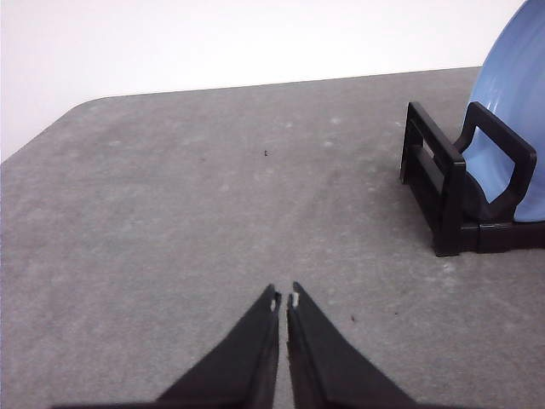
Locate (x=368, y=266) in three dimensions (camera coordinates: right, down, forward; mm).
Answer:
(64, 47, 292)

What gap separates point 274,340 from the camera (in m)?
0.095

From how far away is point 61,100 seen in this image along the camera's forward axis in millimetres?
723

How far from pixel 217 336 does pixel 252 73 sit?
0.547 metres

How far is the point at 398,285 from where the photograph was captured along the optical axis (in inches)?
10.78

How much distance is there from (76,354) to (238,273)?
4.60 inches

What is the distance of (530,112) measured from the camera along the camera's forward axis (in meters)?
0.334

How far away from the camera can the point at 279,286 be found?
281 millimetres

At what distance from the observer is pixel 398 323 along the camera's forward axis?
247 millimetres

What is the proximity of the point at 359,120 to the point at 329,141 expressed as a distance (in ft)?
0.249

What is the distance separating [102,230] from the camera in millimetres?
361

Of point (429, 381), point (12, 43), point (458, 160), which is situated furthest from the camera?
point (12, 43)

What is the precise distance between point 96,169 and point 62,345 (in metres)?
0.266

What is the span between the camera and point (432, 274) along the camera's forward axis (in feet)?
0.916

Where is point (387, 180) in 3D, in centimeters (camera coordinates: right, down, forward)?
(10.6, -2.4, 39.3)

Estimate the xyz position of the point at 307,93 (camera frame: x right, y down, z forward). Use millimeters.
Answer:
(40, -183, 643)

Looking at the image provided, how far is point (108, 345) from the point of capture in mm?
252

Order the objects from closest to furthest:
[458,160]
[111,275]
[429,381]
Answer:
[429,381] < [458,160] < [111,275]

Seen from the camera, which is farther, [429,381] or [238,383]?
[429,381]

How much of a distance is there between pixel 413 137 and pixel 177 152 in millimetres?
288

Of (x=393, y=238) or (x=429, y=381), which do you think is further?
(x=393, y=238)

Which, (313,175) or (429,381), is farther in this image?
(313,175)

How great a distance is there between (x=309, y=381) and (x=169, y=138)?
0.498 meters
